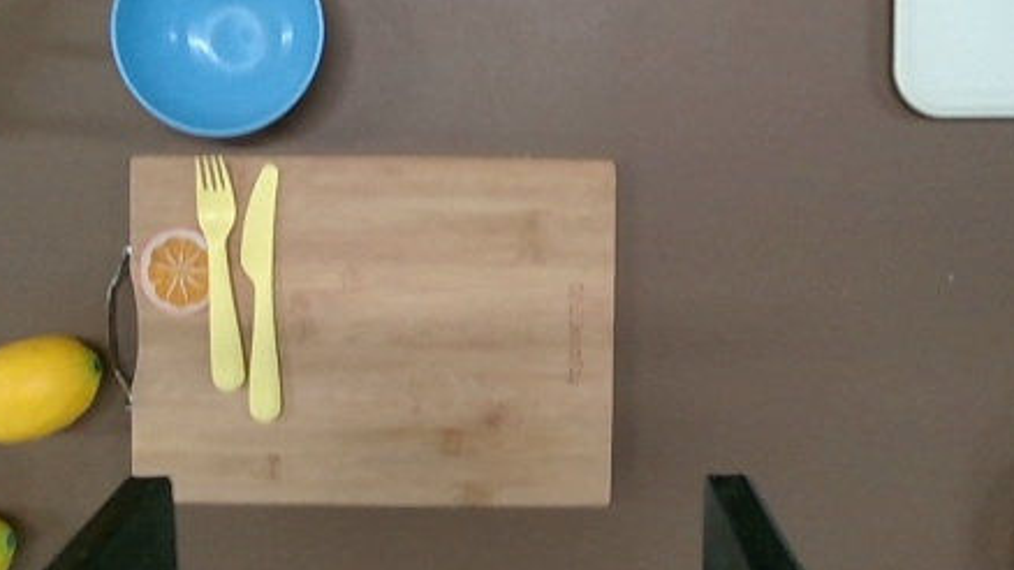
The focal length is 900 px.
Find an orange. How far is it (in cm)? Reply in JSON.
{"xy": [174, 260], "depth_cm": 60.7}
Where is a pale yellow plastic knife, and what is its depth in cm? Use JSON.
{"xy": [255, 251], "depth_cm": 60.7}
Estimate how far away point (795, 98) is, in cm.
62.5
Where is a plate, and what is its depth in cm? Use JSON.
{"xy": [216, 17], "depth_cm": 60.6}
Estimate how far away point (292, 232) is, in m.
0.610
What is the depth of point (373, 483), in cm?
61.3
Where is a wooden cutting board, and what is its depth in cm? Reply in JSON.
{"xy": [441, 283], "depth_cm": 61.2}
